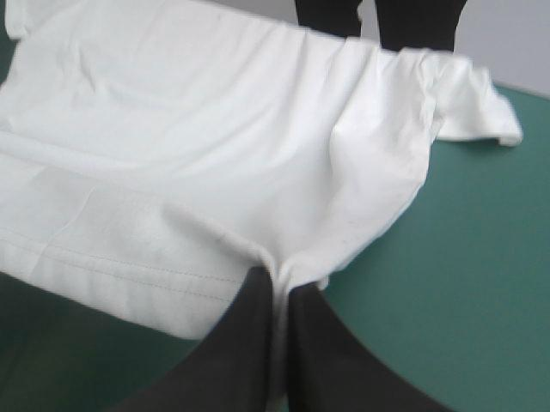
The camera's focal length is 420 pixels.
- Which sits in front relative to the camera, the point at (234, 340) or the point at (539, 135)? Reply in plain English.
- The closer one is the point at (234, 340).
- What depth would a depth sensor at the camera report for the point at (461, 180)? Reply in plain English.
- 16.4 inches.
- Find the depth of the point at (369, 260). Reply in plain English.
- 15.5 inches from the camera.
